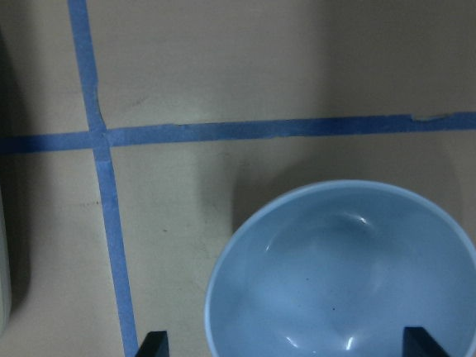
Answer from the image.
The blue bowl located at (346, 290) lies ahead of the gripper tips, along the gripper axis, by 8 cm.
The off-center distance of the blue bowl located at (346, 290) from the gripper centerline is 4 cm to the right.
